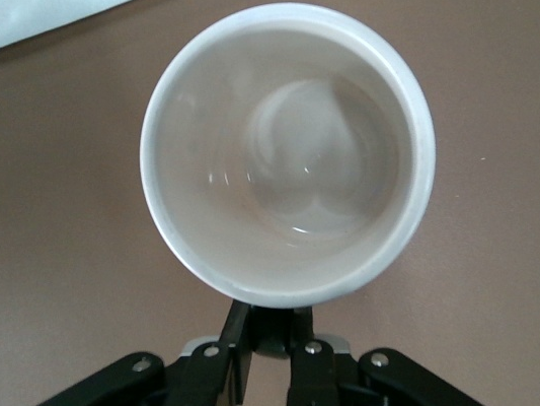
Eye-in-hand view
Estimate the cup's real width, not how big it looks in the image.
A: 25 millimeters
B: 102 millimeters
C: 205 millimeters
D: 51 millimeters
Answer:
B
